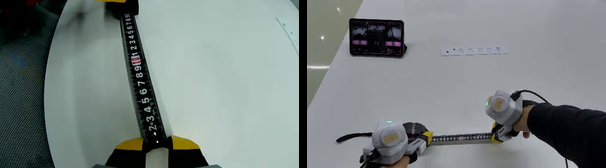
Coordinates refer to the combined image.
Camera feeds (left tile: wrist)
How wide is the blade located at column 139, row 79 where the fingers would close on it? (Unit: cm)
~2.0 cm
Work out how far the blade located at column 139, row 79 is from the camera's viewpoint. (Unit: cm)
~12.5 cm
